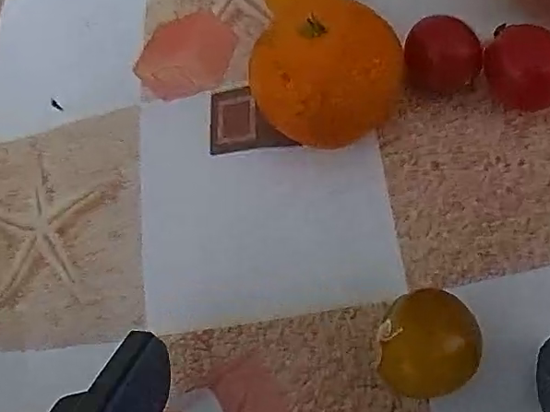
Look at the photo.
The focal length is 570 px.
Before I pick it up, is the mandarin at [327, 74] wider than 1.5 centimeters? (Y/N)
Y.
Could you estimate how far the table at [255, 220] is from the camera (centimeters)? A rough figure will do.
Approximately 14 centimeters.
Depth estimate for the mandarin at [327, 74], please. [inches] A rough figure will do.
Approximately 5 inches.
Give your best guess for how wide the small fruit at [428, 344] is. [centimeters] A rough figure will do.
Approximately 2 centimeters.
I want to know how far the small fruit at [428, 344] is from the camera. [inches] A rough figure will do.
Approximately 4 inches.
